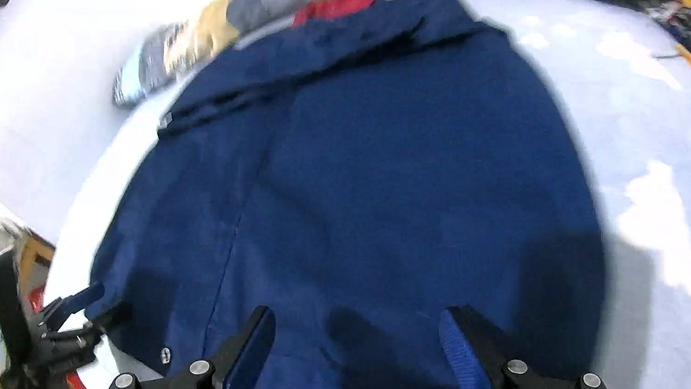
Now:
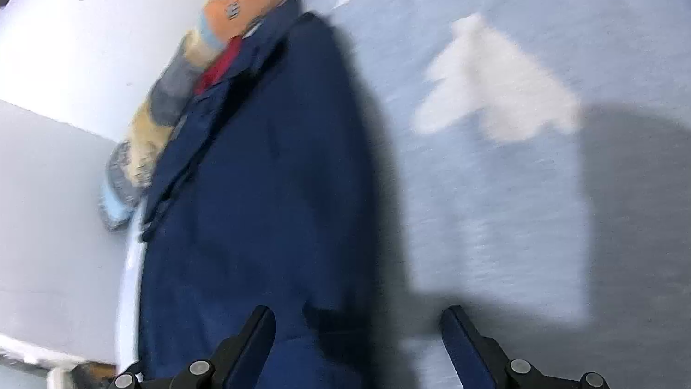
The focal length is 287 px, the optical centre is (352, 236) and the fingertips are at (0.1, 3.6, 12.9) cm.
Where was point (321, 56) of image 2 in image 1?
[522, 80]
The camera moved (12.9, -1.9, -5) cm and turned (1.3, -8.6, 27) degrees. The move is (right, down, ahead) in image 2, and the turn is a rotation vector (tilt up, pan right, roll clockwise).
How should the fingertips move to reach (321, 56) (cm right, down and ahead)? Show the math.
In image 1: (522, 80)
Lens distortion: too large to triangulate
Depth by eye ≈ 21.8 cm
Right of the camera ≈ -2.8 cm
Down from the camera ≈ -16.0 cm
From the fingertips = (right, down, depth) - fingertips = (-2.8, -16.0, 21.8) - (0.1, 3.6, 12.9) = (-2.9, -19.6, 8.9) cm
Would closing now pinch that exact spot? no
